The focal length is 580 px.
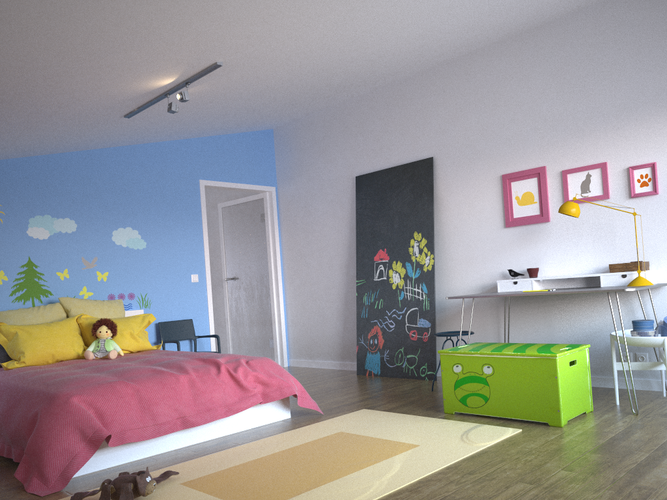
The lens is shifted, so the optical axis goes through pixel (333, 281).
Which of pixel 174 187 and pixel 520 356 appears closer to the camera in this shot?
pixel 520 356

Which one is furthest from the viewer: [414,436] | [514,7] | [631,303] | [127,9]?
[631,303]

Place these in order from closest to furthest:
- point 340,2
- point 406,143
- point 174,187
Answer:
point 340,2
point 406,143
point 174,187

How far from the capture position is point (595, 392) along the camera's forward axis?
13.5ft

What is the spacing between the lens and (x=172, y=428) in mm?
3300

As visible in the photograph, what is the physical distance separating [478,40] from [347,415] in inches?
120

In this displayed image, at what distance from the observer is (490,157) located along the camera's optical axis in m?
4.88

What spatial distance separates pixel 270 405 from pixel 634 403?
2367 mm

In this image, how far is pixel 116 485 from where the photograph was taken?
2.49 metres

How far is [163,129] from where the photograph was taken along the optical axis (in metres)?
5.14

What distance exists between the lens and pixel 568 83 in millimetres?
4397

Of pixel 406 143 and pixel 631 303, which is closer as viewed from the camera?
pixel 631 303

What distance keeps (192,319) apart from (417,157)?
2762 millimetres

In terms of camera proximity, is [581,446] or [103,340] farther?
[103,340]

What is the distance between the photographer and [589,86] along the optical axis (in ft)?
14.1

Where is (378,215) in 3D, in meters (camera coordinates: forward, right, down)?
(5.68, 0.44, -0.66)

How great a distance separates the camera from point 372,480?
8.49ft

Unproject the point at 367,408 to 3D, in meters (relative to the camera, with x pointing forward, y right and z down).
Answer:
(4.15, 0.24, 0.91)

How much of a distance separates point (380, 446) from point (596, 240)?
239cm

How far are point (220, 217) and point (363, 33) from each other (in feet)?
14.0

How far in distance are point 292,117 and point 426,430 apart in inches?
161

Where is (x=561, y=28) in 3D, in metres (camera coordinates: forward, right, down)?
(4.41, 1.75, -1.94)

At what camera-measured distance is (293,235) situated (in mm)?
6689
